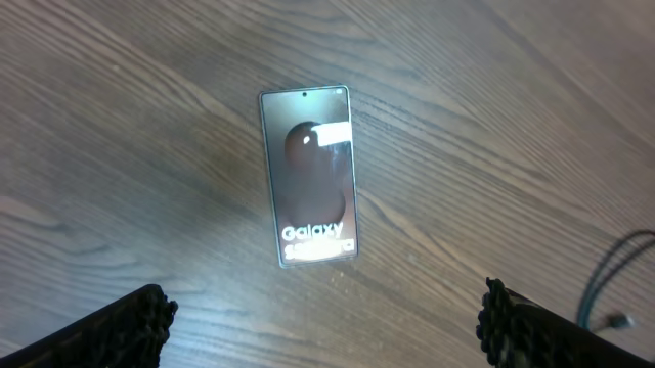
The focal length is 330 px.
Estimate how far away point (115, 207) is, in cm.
29.1
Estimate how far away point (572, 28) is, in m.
0.330
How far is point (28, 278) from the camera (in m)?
0.292
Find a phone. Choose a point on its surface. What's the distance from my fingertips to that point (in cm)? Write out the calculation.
Where the fingertips would meet: at (325, 302), depth ~ 9.5 cm
Phone: at (305, 113), depth ~ 29.5 cm
Forward = object depth - fingertip depth = 29.5 - 9.5 = 20.0 cm
Right of the fingertips ~ -1.9 cm
Down from the fingertips ~ -9.6 cm
Total distance = sqrt(forward**2 + right**2 + down**2) = sqrt(20.0**2 + (-1.9)**2 + (-9.6)**2) = 22.3 cm
